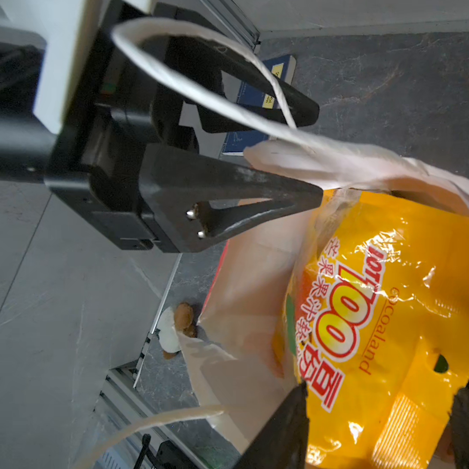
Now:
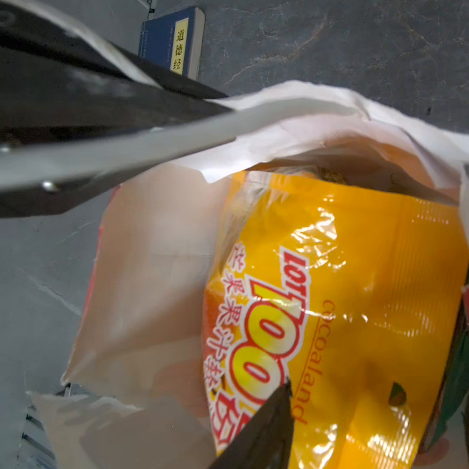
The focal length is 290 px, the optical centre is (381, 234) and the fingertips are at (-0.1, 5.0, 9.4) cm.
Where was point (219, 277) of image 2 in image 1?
[316, 261]
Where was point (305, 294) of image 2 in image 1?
[378, 281]
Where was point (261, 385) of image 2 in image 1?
[338, 344]
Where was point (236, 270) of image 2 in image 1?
[330, 257]
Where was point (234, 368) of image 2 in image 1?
[319, 328]
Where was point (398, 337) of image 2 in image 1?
[445, 320]
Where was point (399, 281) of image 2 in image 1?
[452, 277]
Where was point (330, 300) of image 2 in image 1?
[396, 287]
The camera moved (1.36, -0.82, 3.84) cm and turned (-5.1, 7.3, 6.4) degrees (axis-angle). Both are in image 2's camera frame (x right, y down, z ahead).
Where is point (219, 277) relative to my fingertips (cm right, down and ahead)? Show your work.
In image 1: (316, 261)
Lens distortion: small
Corrected for the turn = (316, 261) rotated by (5.1, -7.3, -6.4) degrees = (278, 245)
Parallax in x = 278 - 219 = 59 px
Pixels from centre = 278 - 381 = -103 px
Depth = (focal length * move right - pixels from centre * move ahead) / parallax = (290 * 1.36 - (-103) * 3.84) / 59 = (394.4 - (-395.52)) / 59 = 789.92 / 59 = 13.4 cm
Right of the camera = (x - centre x) * depth / focal length = (219 - 381) * 13.4 / 290 = -7.5 cm
Down from the camera = (y - centre y) * depth / focal length = (277 - 234) * 13.4 / 290 = 2.0 cm
Offset = (right, down, depth) - fingertips = (-7.5, 2.0, 13.4) - (-0.1, 5.0, 9.4) = (-7.4, -3.0, 4.0) cm
Between the fingers? no
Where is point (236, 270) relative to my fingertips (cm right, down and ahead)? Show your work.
In image 1: (330, 257)
Lens distortion: small
Corrected for the turn = (330, 257) rotated by (5.1, -7.3, -6.4) degrees = (293, 239)
Parallax in x = 293 - 236 = 57 px
Pixels from centre = 293 - 381 = -88 px
Depth = (focal length * move right - pixels from centre * move ahead) / parallax = (290 * 1.36 - (-88) * 3.84) / 57 = (394.4 - (-337.92)) / 57 = 732.32 / 57 = 12.8 cm
Right of the camera = (x - centre x) * depth / focal length = (236 - 381) * 12.8 / 290 = -6.4 cm
Down from the camera = (y - centre y) * depth / focal length = (270 - 234) * 12.8 / 290 = 1.6 cm
Offset = (right, down, depth) - fingertips = (-6.4, 1.6, 12.8) - (-0.1, 5.0, 9.4) = (-6.3, -3.4, 3.4) cm
Between the fingers? no
